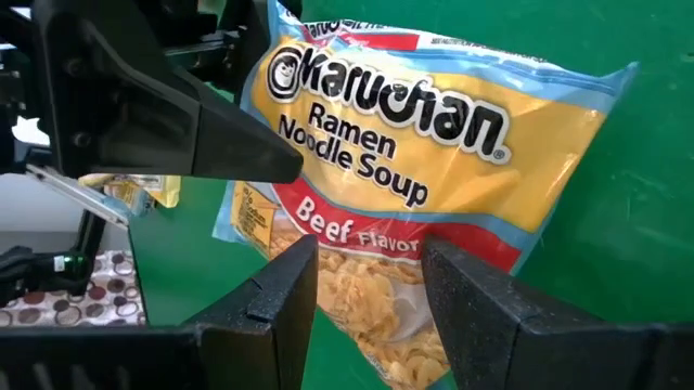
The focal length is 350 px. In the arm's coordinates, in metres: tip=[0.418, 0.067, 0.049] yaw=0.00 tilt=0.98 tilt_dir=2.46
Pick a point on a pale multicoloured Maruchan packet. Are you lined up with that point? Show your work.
Pale multicoloured Maruchan packet: pixel (439, 126)
Where the gripper would land if lowered straight down: (395, 254)
Error right in the image ≈ 0.021 m
Error up in the image ≈ 0.036 m
Image right, in the arm's axes = (cos(yaw), sin(yaw)) = (cos(0.00), sin(0.00)) = (1.000, 0.000)
Image up, in the arm's axes = (-sin(yaw), cos(yaw)) = (0.000, 1.000)
Move = error right × image right + error up × image up = 0.021 × (1.000, 0.000) + 0.036 × (0.000, 1.000) = (0.021, 0.036) m
Goal = tip + move = (0.418, 0.067) + (0.021, 0.036) = (0.439, 0.103) m
Distance to move = √(0.021² + 0.036²) = 0.042 m
Lined up (within 0.02 m)? 0.042 ≥ 0.02, so no
